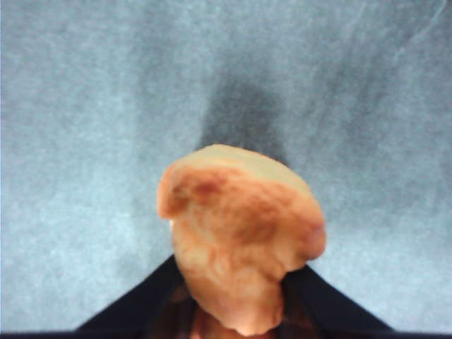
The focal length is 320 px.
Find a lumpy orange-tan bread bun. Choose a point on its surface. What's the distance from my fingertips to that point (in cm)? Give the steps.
Where the fingertips would meet: pixel (234, 244), depth ≈ 12.3 cm
Lumpy orange-tan bread bun: pixel (245, 217), depth ≈ 8.1 cm
Ahead = object depth - fingertip depth = 8.1 - 12.3 = -4.2 cm
Right of the fingertips ≈ 0.3 cm
Down from the fingertips ≈ -1.7 cm
Distance = √(ahead² + right² + down²) = √((-4.2)² + 0.3² + (-1.7)²) = 4.5 cm
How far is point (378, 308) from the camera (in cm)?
13.7
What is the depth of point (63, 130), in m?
0.130
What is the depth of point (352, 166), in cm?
11.9
